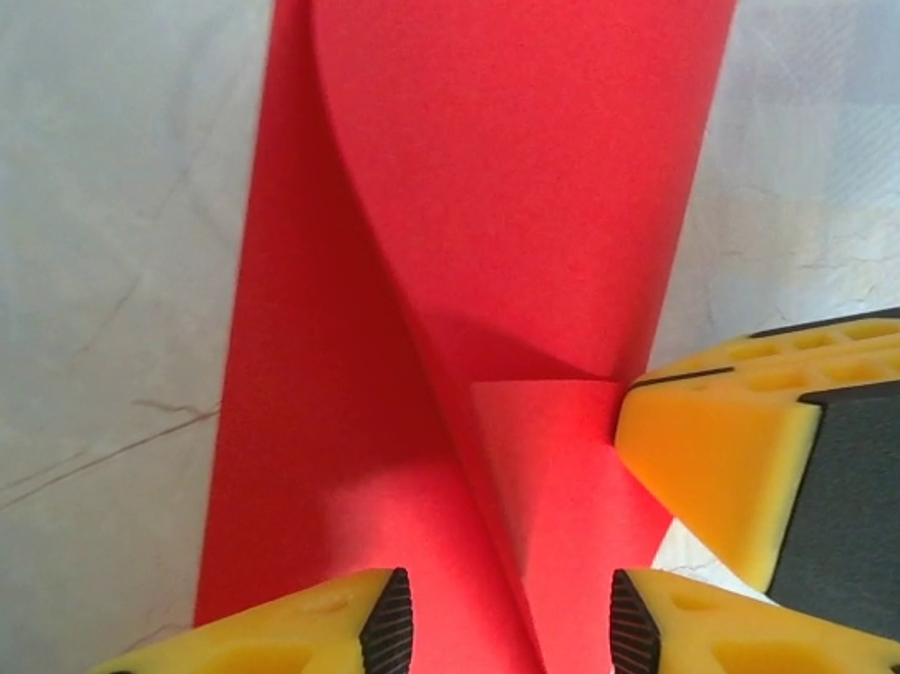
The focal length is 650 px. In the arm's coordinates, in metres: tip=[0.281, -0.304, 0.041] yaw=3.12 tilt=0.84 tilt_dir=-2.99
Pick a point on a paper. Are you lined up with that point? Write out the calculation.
Paper: pixel (514, 171)
Where the gripper would land if lowered straight down: (410, 540)
Gap right in the image ≈ 0.023 m
Gap up in the image ≈ 0.058 m
Image right, in the arm's axes = (cos(yaw), sin(yaw)) = (cos(3.12), sin(3.12)) = (-1.000, 0.022)
Image up, in the arm's axes = (-sin(yaw), cos(yaw)) = (-0.022, -1.000)
Move = gap right * image right + gap up * image up = 0.023 * (-1.000, 0.022) + 0.058 * (-0.022, -1.000) = (-0.024, -0.057) m
New position = tip + move = (0.281, -0.304) + (-0.024, -0.057) = (0.257, -0.361) m
Distance to move = sqrt((-0.024)^2 + (-0.057)^2) = 0.062 m
Lined up (within 0.02 m)? 0.062 >= 0.02, so no
